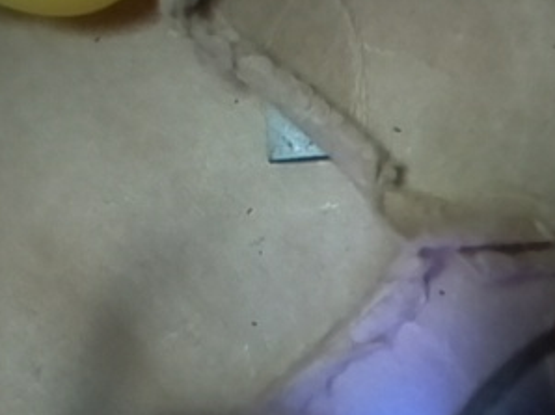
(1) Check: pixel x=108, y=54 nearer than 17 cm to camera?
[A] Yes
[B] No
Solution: [A] Yes
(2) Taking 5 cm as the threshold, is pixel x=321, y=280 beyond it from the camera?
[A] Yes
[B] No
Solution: [A] Yes
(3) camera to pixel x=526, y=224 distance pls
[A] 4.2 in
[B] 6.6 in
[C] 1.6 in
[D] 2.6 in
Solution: [D] 2.6 in
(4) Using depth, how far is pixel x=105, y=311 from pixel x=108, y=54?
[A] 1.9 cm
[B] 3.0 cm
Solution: [B] 3.0 cm
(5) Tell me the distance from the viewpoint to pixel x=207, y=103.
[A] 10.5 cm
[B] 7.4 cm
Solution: [B] 7.4 cm
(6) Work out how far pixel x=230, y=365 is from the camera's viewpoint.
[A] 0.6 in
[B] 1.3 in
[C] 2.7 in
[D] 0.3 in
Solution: [C] 2.7 in
